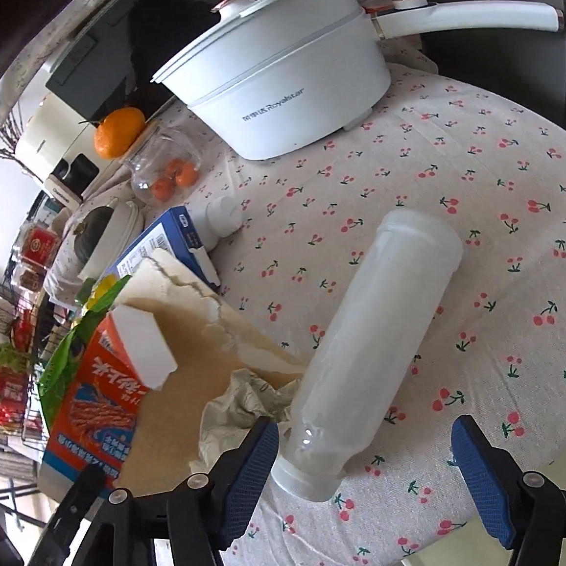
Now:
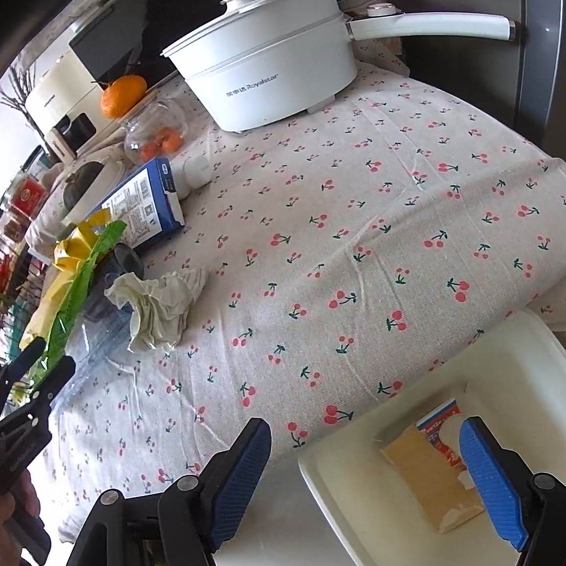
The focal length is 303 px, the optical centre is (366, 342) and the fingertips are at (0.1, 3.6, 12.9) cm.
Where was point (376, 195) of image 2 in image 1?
[465, 249]
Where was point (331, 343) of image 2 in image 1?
[440, 454]
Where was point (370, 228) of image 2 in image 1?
[472, 306]
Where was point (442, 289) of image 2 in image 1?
[559, 381]
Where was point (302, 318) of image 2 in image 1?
[402, 424]
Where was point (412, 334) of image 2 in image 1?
[530, 440]
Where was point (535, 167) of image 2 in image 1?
out of view
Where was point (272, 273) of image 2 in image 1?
[353, 362]
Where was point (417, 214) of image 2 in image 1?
[523, 282]
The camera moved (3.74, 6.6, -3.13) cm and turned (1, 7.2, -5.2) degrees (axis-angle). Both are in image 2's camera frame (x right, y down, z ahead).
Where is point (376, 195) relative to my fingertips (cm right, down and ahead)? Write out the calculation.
Match in image 1: (465, 249)
Lens distortion: too large to triangulate
Estimated depth ≈ 22.2 cm
Right of the camera ≈ 0.8 cm
Down from the camera ≈ -11.8 cm
Offset = (right, down, depth) - fingertips = (0.8, -11.8, 22.2) - (0.1, 3.6, 12.9) = (0.7, -15.4, 9.3) cm
Between the fingers? no
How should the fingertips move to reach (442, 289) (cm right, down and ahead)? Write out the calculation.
Match in image 1: (559, 381)
Lens distortion: too large to triangulate
Estimated depth ≈ 18.4 cm
Right of the camera ≈ 4.8 cm
Down from the camera ≈ -3.4 cm
Offset = (right, down, depth) - fingertips = (4.8, -3.4, 18.4) - (0.1, 3.6, 12.9) = (4.7, -7.0, 5.5) cm
Between the fingers? no
